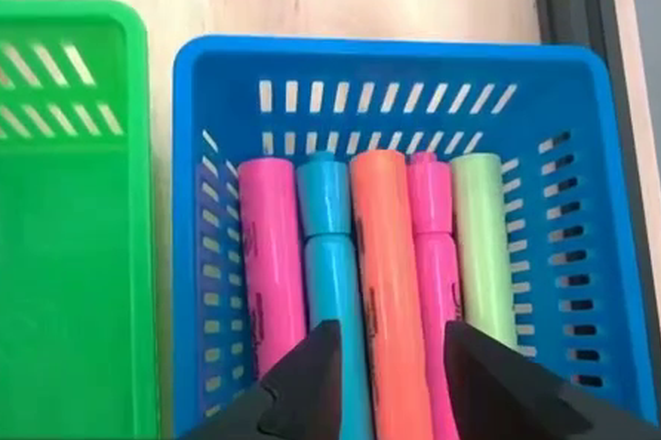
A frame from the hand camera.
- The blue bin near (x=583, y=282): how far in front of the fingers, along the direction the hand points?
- 3 cm
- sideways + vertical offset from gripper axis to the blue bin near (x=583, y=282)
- Right by 6 cm and up by 0 cm
